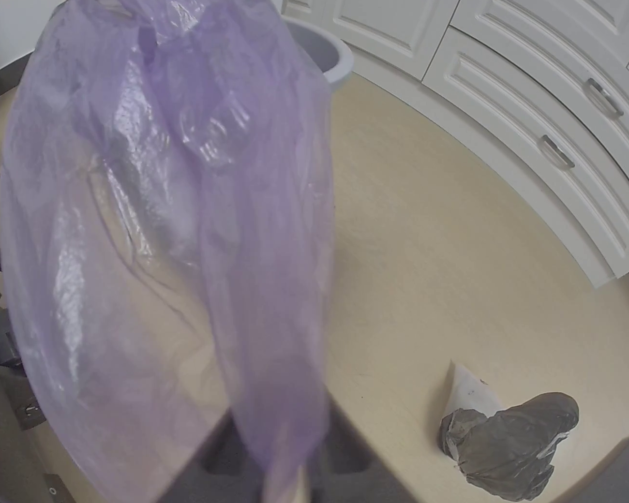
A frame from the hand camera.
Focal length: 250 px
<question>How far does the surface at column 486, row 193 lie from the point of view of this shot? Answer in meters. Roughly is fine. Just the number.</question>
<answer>0.55</answer>
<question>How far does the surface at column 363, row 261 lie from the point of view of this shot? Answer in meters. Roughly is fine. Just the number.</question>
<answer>0.36</answer>
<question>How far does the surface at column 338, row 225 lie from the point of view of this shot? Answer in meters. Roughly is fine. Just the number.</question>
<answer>0.38</answer>
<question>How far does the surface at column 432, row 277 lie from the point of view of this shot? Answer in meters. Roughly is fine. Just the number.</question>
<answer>0.38</answer>
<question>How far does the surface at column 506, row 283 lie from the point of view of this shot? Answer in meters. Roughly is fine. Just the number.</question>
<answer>0.42</answer>
